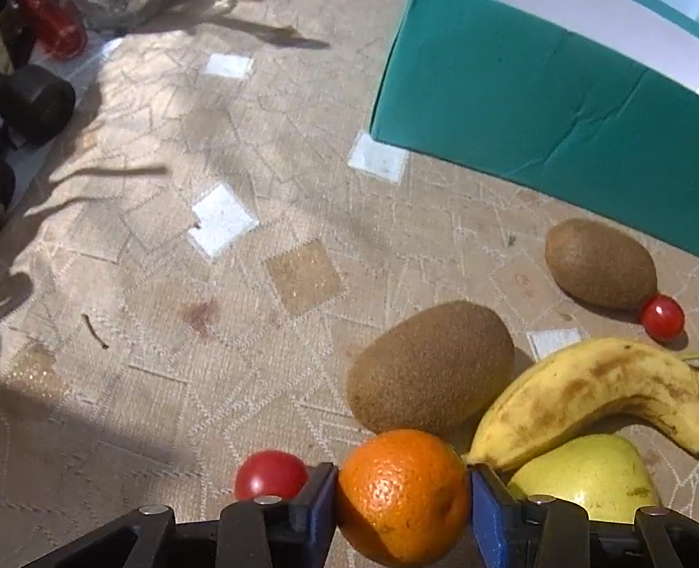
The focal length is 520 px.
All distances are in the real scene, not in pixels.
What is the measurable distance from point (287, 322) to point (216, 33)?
10.48 inches

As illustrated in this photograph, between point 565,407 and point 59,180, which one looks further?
point 59,180

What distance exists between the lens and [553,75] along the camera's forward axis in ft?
0.819

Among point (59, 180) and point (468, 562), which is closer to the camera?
point (468, 562)

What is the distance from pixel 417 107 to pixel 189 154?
132mm

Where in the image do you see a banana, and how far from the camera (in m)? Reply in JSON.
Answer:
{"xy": [602, 396], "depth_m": 0.202}

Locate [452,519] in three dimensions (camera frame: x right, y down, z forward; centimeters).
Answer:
(2.6, 5.9, 12.1)

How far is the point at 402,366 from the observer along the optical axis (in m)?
0.191

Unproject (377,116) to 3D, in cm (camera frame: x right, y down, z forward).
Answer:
(1.5, -10.0, 30.2)

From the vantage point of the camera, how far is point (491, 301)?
26.0 centimetres

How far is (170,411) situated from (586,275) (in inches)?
8.13

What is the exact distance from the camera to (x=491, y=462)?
0.191m

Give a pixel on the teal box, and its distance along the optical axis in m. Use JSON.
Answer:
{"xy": [568, 114], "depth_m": 0.266}

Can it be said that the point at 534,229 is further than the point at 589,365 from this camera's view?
Yes

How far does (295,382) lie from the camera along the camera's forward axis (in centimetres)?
21.8

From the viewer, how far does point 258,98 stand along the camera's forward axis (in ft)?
1.070

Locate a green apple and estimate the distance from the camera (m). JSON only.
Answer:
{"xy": [592, 473], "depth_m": 0.158}

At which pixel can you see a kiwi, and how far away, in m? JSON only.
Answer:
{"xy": [431, 368], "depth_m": 0.191}

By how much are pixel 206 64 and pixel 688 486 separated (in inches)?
15.66

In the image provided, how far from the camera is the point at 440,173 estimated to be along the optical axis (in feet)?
1.016

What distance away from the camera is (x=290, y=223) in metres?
0.268
